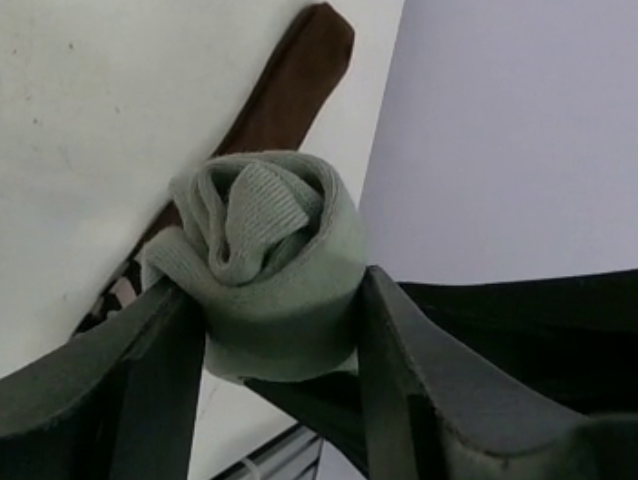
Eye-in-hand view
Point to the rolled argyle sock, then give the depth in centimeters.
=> I can't spot any rolled argyle sock.
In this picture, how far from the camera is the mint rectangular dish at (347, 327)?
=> The camera can't see the mint rectangular dish from here.
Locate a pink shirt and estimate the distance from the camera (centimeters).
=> This image doesn't seem to have a pink shirt in it.
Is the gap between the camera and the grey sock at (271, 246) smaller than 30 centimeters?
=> yes
